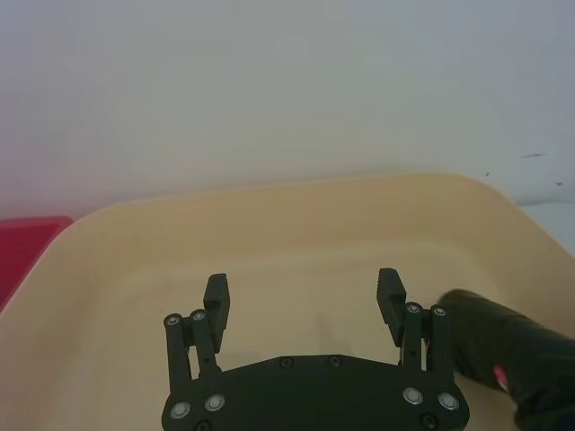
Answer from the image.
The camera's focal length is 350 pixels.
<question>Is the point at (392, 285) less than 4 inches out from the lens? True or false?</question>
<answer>False.</answer>
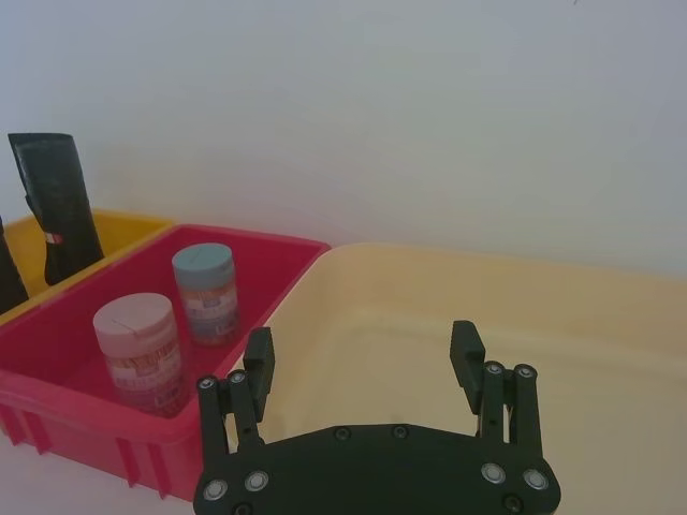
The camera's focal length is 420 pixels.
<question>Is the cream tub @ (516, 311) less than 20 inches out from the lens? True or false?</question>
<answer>True.</answer>
